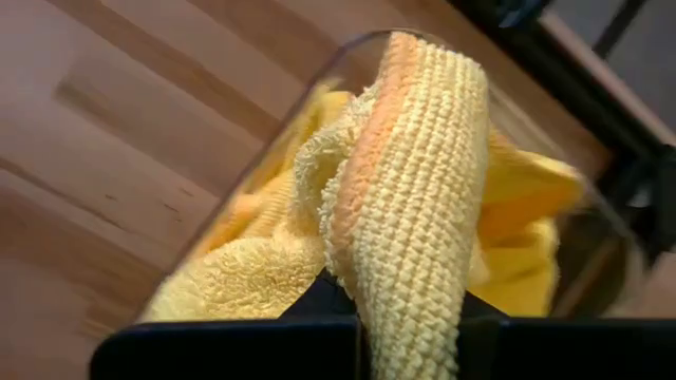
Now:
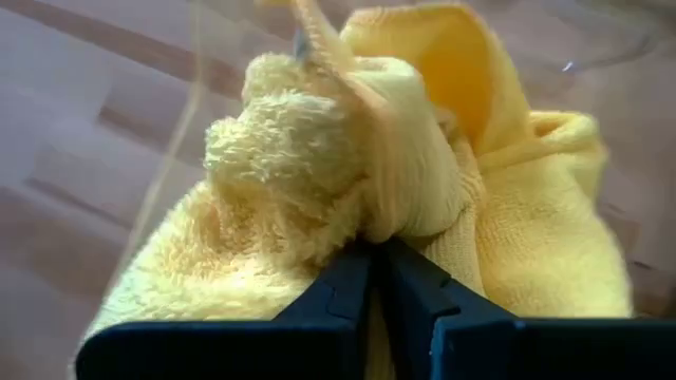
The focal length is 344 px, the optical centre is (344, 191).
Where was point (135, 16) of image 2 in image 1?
out of view
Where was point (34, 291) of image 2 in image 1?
out of view
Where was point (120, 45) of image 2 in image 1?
[91, 18]
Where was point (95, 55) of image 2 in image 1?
[58, 20]
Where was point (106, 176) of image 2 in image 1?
[66, 157]
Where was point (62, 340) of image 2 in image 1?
[11, 302]
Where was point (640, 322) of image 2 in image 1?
on the gripper
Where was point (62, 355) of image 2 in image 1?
[11, 315]
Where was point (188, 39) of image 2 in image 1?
[171, 33]
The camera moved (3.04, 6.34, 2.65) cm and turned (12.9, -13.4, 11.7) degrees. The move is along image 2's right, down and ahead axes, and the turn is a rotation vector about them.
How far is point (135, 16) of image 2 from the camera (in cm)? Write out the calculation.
In image 1: out of view, so can't triangulate
Depth ≈ 20.1 cm
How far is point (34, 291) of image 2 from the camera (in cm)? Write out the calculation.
In image 1: out of view, so can't triangulate
Depth ≈ 18.9 cm
